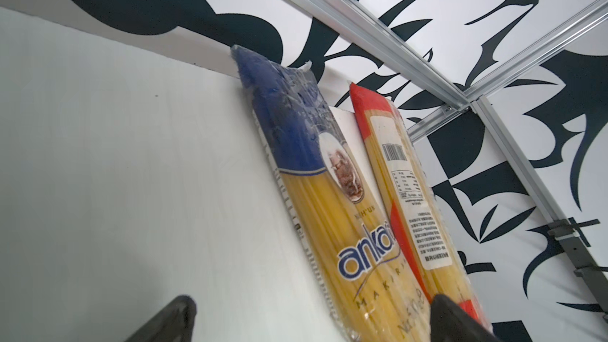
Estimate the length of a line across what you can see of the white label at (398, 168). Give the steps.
Actual size ≈ 16.0 cm
Edge pixels: (377, 115), (438, 267)
Apparent size = √((438 - 377)² + (267 - 115)²) = 164 px
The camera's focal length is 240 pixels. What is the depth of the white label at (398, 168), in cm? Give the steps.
Depth = focal length · actual size / apparent size = 240 · 16.0 / 164 = 23.4 cm
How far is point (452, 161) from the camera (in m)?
0.642
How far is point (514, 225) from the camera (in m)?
0.549
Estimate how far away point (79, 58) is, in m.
0.123
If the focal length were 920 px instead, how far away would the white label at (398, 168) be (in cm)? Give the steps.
Depth = focal length · actual size / apparent size = 920 · 16.0 / 164 = 89.8 cm
